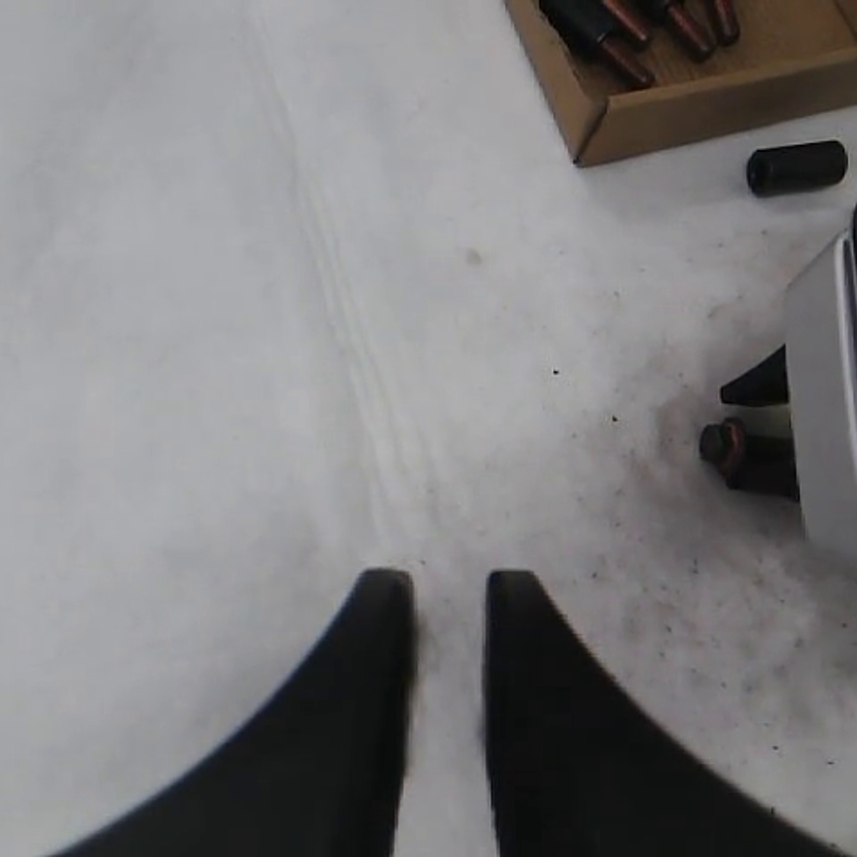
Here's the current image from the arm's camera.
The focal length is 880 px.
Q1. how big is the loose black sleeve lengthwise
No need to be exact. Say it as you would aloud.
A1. thirty-eight millimetres

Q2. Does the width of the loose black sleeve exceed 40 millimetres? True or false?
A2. false

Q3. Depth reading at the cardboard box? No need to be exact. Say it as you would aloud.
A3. three hundred forty-six millimetres

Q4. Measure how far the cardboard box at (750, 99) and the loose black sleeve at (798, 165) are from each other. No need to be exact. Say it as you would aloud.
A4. thirty-two millimetres

